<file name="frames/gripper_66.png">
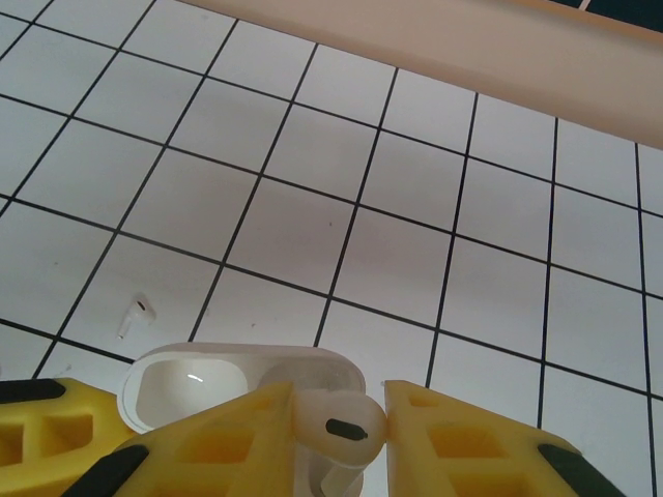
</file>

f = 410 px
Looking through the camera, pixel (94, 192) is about 0.377 m away.
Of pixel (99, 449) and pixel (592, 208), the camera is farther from pixel (592, 208).
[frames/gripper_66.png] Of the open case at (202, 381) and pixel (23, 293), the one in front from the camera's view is the open case at (202, 381).
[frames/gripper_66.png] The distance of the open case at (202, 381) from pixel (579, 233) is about 0.438 m.
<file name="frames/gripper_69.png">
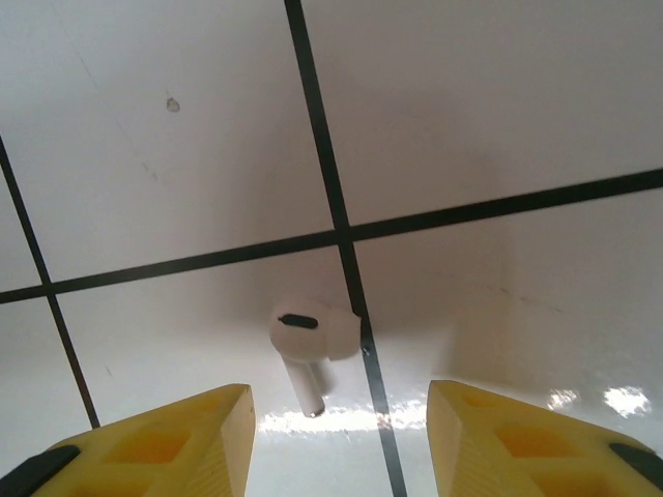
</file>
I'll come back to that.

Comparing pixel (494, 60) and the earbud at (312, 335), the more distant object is the earbud at (312, 335).
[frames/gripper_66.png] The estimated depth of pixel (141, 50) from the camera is 0.450 m.
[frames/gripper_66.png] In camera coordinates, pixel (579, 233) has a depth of 0.424 m.
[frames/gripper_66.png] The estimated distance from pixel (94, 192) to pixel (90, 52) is 0.179 m.
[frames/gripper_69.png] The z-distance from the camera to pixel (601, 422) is 0.094 m.
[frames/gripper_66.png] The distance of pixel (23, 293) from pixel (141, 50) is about 0.287 m.
